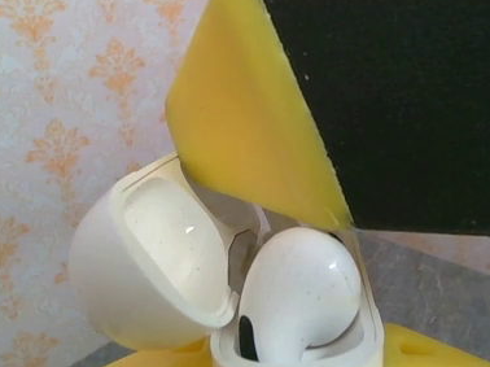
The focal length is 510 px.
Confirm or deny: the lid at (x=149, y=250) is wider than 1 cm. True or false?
true
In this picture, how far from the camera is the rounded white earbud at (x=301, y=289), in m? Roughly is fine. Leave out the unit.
0.06
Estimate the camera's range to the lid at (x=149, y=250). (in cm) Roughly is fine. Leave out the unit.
5
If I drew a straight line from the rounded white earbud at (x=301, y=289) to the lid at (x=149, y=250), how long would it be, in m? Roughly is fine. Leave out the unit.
0.02
